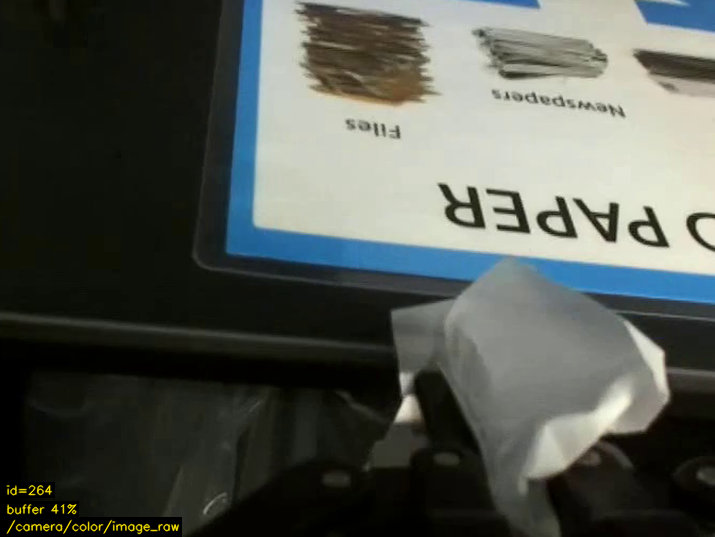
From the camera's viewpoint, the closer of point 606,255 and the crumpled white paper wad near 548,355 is the crumpled white paper wad near 548,355.
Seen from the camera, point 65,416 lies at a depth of 24 cm.
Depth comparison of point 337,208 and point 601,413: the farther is point 337,208.
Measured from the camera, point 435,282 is 20 cm away.
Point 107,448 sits 26 cm from the camera.
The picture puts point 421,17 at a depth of 30 cm.
